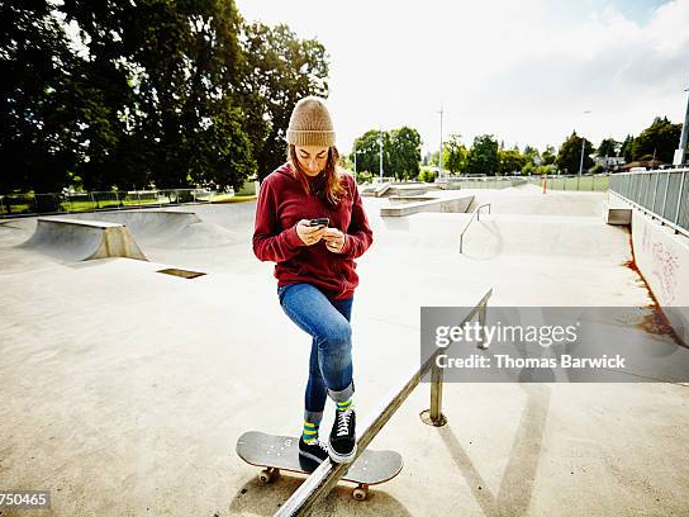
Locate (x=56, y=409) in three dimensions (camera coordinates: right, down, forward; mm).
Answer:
(-2362, 1241, 2830)

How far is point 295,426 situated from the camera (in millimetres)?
2634

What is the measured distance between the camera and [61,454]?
2357 mm

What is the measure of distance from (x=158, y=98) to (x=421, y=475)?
89.2 feet

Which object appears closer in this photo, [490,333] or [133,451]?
[133,451]

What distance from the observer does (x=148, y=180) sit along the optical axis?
23.8 metres

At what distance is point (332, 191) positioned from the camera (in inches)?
73.0

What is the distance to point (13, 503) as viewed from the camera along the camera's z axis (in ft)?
6.58

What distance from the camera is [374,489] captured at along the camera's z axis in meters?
2.12

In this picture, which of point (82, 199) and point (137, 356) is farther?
point (82, 199)

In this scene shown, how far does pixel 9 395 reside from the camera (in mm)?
3005

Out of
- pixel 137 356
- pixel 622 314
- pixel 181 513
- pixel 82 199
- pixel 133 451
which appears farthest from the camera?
pixel 82 199

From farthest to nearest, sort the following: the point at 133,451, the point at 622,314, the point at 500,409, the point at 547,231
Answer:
the point at 547,231 → the point at 622,314 → the point at 500,409 → the point at 133,451

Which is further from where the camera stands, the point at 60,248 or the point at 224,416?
the point at 60,248

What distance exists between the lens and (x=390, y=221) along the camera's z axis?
13.7m

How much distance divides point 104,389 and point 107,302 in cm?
277

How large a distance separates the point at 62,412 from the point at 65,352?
1265 mm

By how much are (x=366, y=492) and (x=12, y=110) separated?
82.3 ft

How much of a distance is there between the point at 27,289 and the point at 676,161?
17475 mm

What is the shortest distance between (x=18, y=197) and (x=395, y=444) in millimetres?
24554

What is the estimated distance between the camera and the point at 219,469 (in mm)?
2239

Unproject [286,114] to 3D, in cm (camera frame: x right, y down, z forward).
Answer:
(-508, -1281, 3022)

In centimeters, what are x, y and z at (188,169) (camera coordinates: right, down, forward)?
(-1105, -635, 2422)
